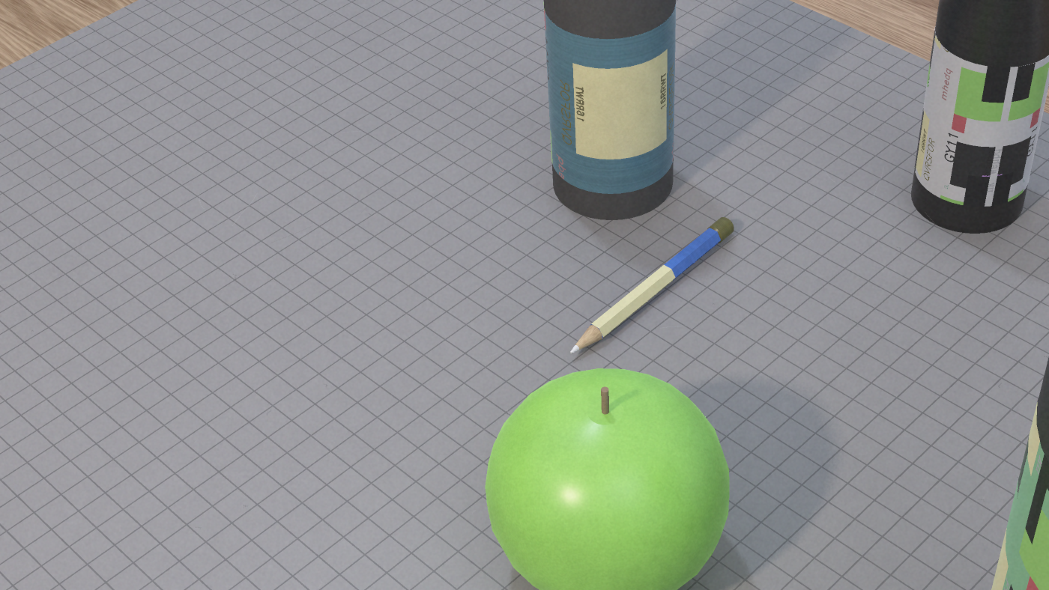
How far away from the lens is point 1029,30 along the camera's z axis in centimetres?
60.7

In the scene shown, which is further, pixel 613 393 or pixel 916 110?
pixel 916 110

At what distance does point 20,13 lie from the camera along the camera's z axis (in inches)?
86.50

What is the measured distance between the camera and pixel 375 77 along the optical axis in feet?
2.57

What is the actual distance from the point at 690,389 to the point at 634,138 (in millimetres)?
115

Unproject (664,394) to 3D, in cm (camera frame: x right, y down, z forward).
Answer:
(4.6, 3.3, 51.9)

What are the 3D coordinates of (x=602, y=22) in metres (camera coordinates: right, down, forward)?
(0.031, -0.108, 0.625)

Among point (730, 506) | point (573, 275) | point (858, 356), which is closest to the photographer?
point (730, 506)

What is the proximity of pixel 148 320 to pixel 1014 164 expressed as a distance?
0.37m

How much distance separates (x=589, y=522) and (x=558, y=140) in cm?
23.3

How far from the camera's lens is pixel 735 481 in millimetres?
581

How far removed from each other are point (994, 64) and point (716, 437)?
0.20 metres

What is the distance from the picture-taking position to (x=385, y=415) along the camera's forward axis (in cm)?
61.5

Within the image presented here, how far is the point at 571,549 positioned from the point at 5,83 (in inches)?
17.67

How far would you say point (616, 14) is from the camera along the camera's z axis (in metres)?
0.62

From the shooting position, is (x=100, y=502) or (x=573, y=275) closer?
(x=100, y=502)

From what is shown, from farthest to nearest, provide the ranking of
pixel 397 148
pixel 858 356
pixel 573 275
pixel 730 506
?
pixel 397 148 > pixel 573 275 > pixel 858 356 > pixel 730 506

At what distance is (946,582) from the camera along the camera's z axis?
543 mm

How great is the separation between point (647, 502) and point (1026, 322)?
0.22 metres

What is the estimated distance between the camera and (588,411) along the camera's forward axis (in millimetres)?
508

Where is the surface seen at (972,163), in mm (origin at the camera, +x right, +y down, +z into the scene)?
(184, -54, 651)

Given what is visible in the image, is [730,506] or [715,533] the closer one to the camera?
[715,533]

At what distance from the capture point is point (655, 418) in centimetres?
50.7
